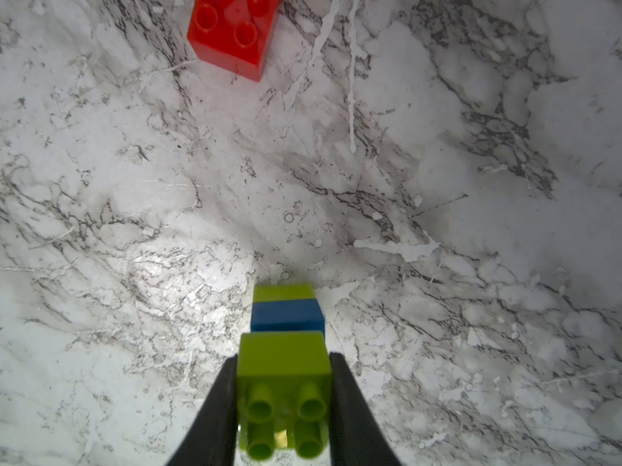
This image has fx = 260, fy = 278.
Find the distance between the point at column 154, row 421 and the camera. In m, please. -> 0.150 m
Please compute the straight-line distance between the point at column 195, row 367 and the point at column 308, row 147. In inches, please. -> 5.3 in
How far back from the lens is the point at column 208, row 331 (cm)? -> 14.6 cm
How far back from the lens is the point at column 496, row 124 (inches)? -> 6.1 in
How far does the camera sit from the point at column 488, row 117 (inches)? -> 6.0 in
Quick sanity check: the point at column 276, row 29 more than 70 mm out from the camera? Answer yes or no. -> Yes
